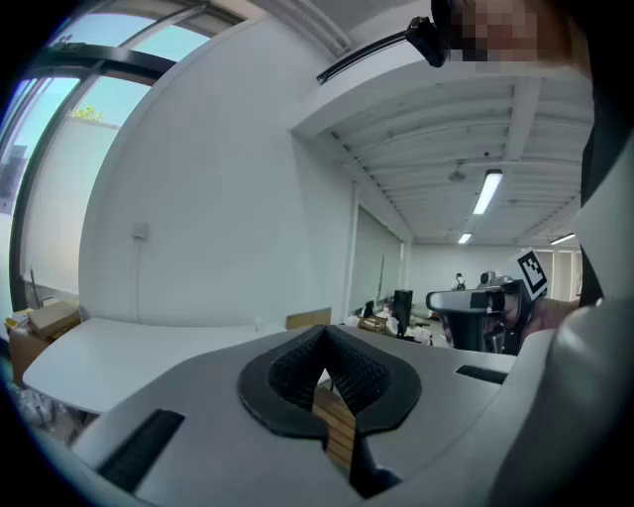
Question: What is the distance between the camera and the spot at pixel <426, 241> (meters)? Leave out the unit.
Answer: 4.34

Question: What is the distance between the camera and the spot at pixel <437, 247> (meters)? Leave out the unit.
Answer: 4.09

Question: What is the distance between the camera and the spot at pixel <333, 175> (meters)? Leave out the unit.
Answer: 1.62

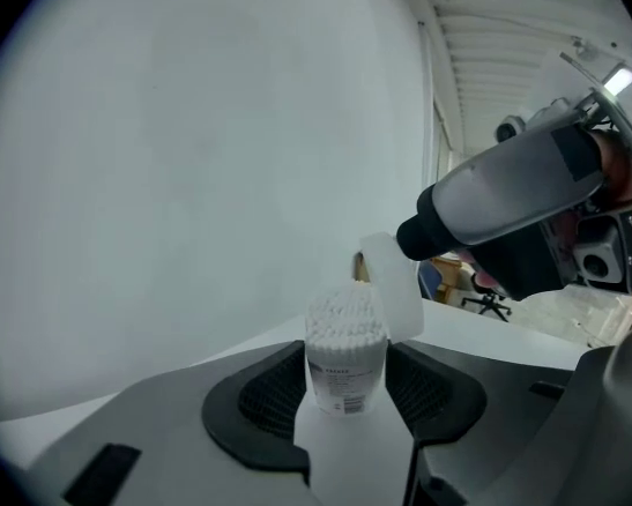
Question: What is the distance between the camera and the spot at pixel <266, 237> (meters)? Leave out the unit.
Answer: 0.31

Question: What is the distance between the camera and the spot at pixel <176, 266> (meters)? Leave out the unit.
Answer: 0.21

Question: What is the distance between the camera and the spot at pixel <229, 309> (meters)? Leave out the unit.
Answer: 0.28

